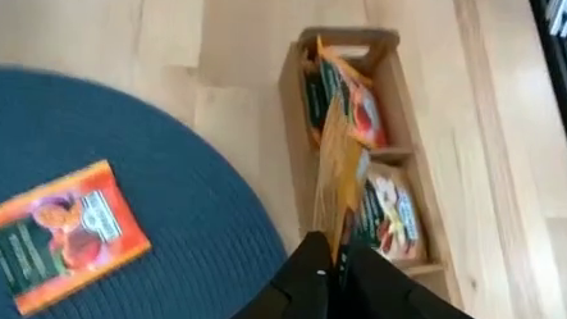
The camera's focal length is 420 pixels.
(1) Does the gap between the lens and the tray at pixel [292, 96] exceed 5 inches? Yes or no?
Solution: Yes
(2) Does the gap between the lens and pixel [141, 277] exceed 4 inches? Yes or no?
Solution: Yes
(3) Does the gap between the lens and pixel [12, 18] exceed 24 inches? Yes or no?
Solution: No
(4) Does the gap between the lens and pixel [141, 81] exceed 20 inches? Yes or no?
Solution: No
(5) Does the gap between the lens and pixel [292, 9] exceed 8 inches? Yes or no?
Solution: Yes
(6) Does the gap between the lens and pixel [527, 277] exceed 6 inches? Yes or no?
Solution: Yes
